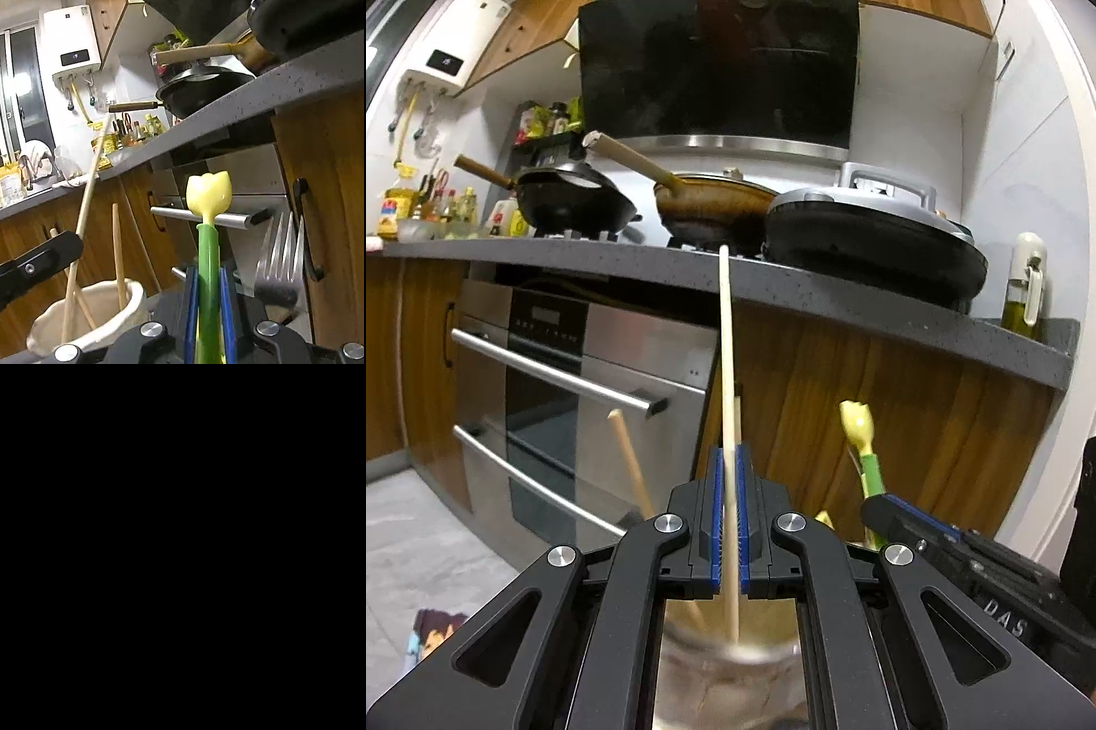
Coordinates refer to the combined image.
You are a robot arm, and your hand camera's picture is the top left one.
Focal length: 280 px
Tell me how far it is between the metal fork @ [280, 266] and the point at [152, 11]. Measure in centimetres. Round it.

144

What distance separates the point at [61, 228] from the point at [216, 118] in centimetres? Round it.

105

What's the distance to the metal fork @ [280, 266] from the camera position in centimetres? Round it.

13

how far is the point at [107, 195] from the point at [282, 244] in real life
Measure in centimetres. Round it.

124

Compute the depth of the point at [201, 7] in camera coordinates. Measure in centimetres. Round it.

102

I'd like the distance from the camera to the point at [216, 118]. Measure in centimetres. Round it.

42

